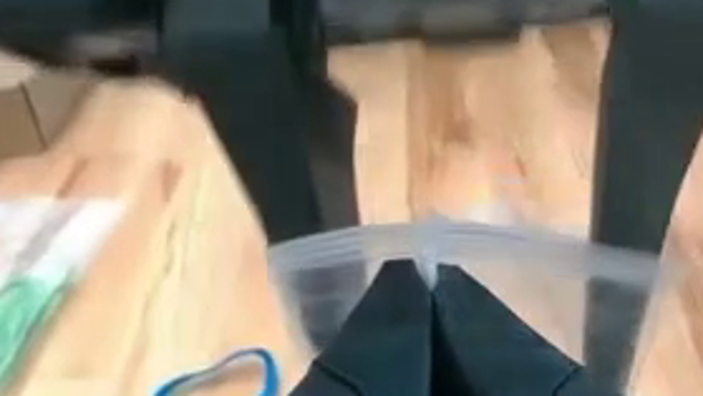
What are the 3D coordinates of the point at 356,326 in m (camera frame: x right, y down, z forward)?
(0.001, 0.013, 0.083)

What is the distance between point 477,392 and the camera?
0.234 feet

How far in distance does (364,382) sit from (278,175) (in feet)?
0.274

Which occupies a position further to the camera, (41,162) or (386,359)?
(41,162)

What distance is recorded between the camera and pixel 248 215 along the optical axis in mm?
462

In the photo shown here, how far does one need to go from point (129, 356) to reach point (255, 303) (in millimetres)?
63

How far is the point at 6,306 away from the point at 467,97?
301 millimetres

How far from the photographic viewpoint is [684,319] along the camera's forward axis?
0.353 metres

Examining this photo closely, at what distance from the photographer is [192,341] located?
0.386 metres

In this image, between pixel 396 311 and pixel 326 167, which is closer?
pixel 396 311

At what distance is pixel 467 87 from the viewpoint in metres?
0.544

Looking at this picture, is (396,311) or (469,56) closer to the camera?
(396,311)

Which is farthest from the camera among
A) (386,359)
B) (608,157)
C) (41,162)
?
(41,162)

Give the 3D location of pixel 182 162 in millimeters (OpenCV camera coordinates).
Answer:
(-107, -23, 518)

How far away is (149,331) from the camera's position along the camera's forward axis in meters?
0.395

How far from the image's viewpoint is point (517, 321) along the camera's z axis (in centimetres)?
8.4

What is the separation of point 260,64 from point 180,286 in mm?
295

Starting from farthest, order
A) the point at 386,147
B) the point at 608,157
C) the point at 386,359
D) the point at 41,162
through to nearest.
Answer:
the point at 41,162 > the point at 386,147 > the point at 608,157 > the point at 386,359

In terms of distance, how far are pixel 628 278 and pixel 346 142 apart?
60 mm

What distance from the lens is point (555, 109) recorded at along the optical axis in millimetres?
504

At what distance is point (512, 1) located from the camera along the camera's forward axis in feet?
0.497

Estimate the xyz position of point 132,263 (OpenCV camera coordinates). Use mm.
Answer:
(-118, 35, 442)
